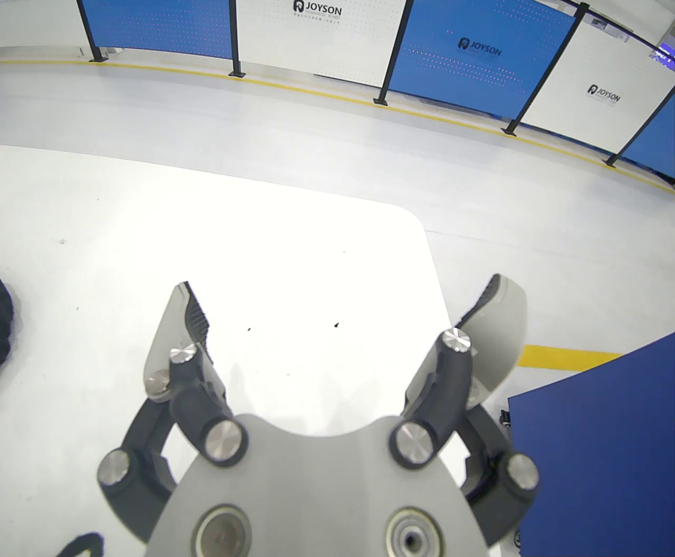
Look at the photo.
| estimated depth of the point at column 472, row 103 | 2.356 m |
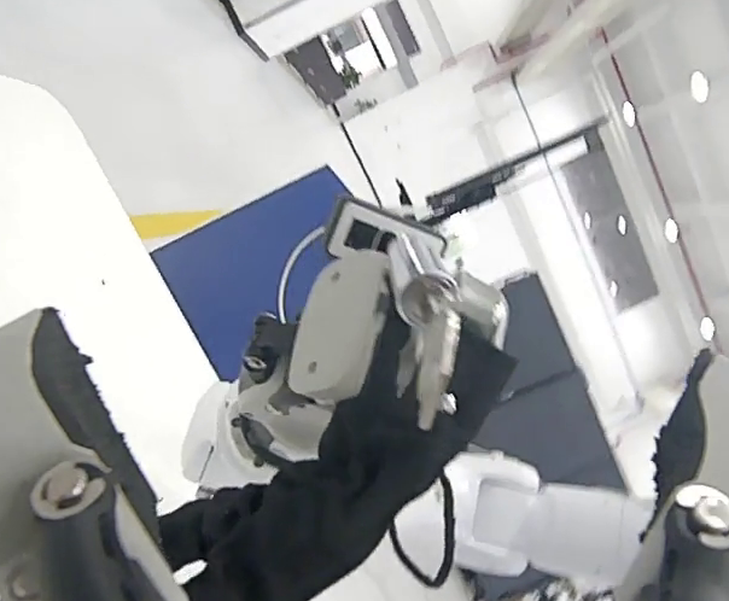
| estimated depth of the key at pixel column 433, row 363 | 0.185 m |
